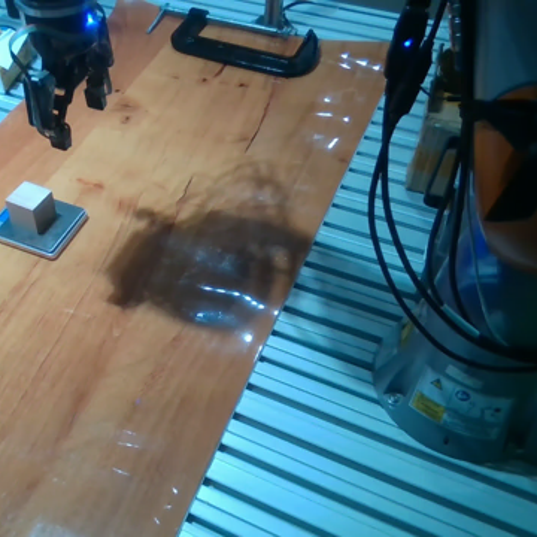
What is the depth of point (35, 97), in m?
0.746
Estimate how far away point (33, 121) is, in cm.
76.5
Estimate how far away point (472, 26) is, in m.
0.500
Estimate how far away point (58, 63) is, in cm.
74.3
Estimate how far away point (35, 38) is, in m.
0.729
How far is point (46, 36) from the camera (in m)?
0.716
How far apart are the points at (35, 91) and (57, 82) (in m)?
0.031
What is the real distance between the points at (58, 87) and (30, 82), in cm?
4.6
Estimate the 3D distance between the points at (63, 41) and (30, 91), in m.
0.065
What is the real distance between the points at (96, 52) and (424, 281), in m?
0.467
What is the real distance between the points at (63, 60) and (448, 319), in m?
0.485
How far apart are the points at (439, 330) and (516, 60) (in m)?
0.307
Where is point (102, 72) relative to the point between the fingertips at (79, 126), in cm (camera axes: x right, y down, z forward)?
2.9, -6.1, -1.7
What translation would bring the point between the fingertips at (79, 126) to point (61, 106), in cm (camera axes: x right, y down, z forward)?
-1.1, -0.6, -7.4
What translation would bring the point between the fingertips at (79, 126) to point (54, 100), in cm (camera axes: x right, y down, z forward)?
-1.9, -1.4, -7.1
